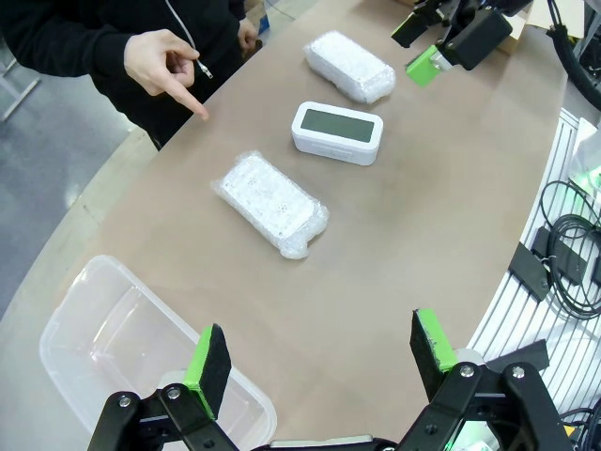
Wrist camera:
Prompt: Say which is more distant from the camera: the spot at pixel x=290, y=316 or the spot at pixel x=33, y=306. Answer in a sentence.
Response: Between the spot at pixel x=290, y=316 and the spot at pixel x=33, y=306, the object deeper in the scene is the spot at pixel x=33, y=306.

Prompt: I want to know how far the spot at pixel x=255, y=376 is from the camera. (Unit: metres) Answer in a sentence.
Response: By my estimate, the spot at pixel x=255, y=376 is 0.440 m from the camera.

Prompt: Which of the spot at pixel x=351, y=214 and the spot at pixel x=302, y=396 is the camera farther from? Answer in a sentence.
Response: Of the two, the spot at pixel x=351, y=214 and the spot at pixel x=302, y=396, the farther is the spot at pixel x=351, y=214.

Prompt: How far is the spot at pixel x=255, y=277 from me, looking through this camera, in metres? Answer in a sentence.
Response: Along the camera's viewing axis, the spot at pixel x=255, y=277 is 0.484 m out.

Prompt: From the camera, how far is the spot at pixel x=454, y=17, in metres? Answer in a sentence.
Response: The distance from the camera to the spot at pixel x=454, y=17 is 0.225 m.

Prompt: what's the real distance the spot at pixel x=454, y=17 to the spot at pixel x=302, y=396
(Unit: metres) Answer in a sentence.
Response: The actual distance between the spot at pixel x=454, y=17 and the spot at pixel x=302, y=396 is close to 0.469 m.

